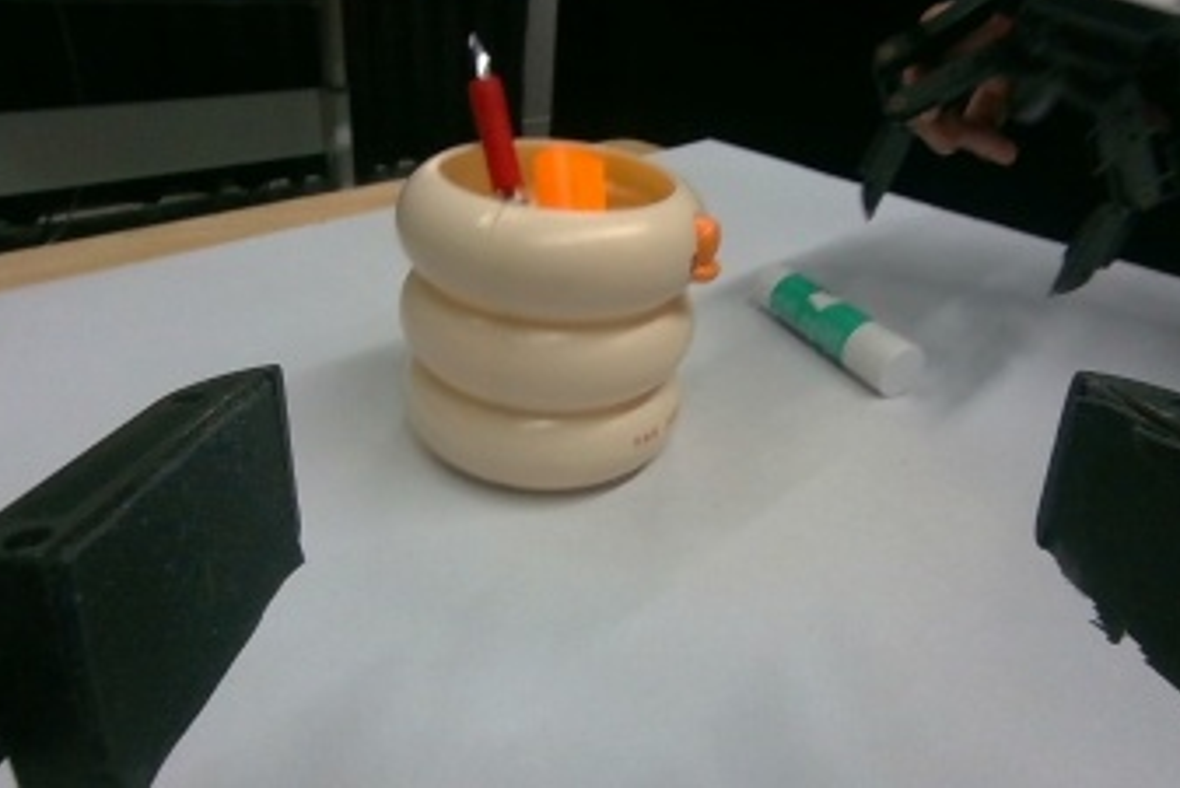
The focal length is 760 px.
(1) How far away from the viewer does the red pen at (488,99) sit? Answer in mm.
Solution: The camera is 262 mm from the red pen at (488,99).
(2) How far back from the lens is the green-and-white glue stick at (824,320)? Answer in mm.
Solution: It's 361 mm away.
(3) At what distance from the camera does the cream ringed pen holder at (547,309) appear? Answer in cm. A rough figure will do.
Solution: It's about 22 cm away.
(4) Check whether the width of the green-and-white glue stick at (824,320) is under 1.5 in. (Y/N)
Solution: Y
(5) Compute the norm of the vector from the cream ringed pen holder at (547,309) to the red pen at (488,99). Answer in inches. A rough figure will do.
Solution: Straight line: 3 in.
